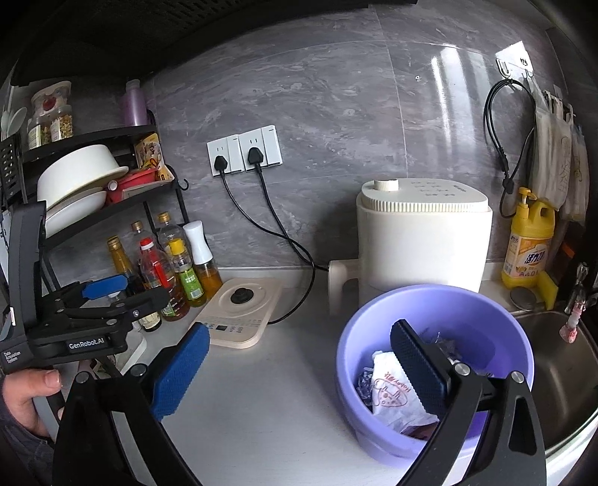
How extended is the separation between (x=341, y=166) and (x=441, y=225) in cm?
27.1

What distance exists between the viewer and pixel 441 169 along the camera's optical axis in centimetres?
38.6

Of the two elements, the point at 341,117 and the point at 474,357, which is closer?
the point at 474,357

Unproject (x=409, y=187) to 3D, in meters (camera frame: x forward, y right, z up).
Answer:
(0.306, 0.166, 0.104)

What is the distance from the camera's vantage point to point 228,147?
0.461 meters

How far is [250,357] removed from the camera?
0.390 m

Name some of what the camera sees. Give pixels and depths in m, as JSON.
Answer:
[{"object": "round lilac plastic basin", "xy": [434, 303], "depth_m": 0.234}]

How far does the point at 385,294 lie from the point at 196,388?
0.348 m

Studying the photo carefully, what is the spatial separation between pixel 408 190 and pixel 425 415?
0.917 feet

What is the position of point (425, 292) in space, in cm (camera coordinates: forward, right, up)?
(23.5, 14.5, -4.2)

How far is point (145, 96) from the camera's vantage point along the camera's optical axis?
427 mm

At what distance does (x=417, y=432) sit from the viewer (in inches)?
5.93

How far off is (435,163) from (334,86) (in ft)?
0.844

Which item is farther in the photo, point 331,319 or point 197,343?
point 331,319

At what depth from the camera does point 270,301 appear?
1.638ft

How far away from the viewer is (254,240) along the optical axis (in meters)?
0.565

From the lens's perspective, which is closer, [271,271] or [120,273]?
[120,273]

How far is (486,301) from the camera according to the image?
0.187 metres
